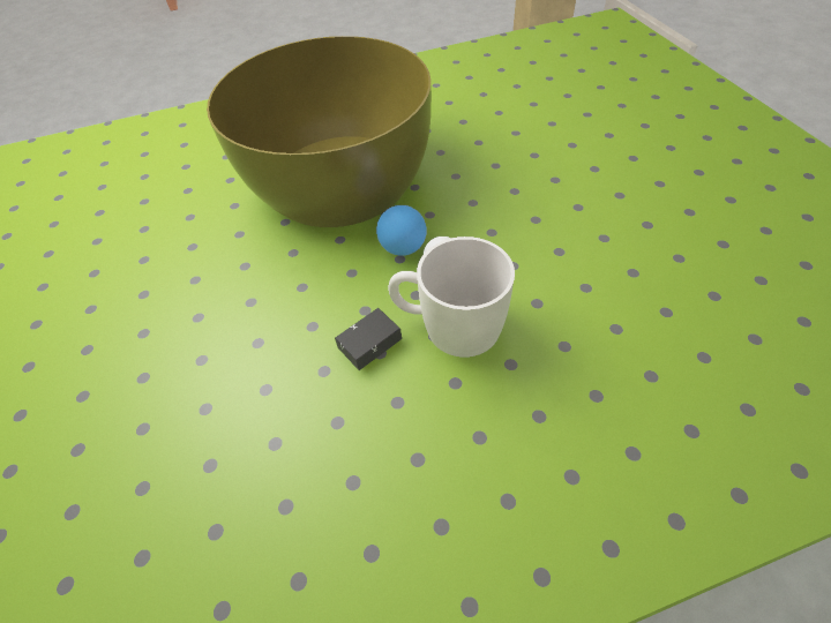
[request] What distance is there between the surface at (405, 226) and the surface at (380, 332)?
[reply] Approximately 0.12m
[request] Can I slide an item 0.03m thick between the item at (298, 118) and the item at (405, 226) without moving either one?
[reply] No
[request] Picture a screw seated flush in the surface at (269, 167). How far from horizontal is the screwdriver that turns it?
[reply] Approximately 2°
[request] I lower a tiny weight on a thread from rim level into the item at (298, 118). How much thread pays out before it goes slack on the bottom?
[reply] Approximately 0.13m
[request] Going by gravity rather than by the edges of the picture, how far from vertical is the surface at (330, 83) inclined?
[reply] Approximately 11°
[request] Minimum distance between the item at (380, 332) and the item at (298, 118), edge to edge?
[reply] Approximately 0.13m
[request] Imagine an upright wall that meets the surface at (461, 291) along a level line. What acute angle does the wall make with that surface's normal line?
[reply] Approximately 81°
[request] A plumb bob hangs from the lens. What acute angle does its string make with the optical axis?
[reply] Approximately 37°
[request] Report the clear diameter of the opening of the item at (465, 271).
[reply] Approximately 0.08m
